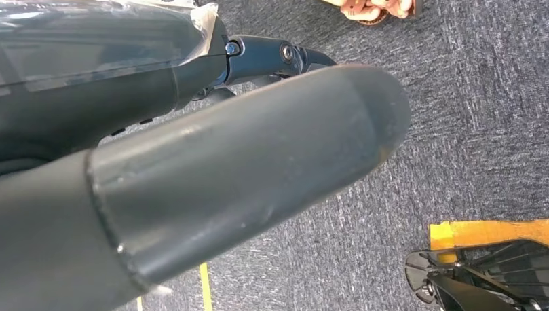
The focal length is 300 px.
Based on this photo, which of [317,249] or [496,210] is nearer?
[496,210]

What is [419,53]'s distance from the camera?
0.881 feet

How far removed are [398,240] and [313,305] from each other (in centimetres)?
13.0

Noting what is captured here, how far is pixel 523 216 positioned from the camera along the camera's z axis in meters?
0.227

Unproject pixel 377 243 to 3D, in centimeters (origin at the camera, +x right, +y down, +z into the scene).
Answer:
(10.3, 8.8, 29.3)

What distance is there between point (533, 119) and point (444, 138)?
6.1 centimetres

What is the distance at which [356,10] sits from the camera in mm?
304

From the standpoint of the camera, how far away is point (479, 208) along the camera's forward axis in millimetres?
244

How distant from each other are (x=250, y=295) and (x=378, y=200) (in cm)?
21.9

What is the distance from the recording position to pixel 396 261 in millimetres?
283

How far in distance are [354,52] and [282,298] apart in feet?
0.973

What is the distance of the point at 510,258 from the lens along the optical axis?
22.8 centimetres

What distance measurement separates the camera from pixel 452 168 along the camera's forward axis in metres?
0.255

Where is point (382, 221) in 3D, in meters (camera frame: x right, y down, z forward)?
(0.107, 0.065, 0.290)

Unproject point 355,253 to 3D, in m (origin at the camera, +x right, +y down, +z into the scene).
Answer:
(0.084, 0.103, 0.306)

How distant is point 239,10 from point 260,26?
5.0cm

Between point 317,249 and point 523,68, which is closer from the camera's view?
point 523,68

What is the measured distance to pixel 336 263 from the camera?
1.045 ft

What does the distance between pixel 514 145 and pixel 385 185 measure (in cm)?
10.6

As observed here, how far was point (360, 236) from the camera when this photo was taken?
0.994 ft
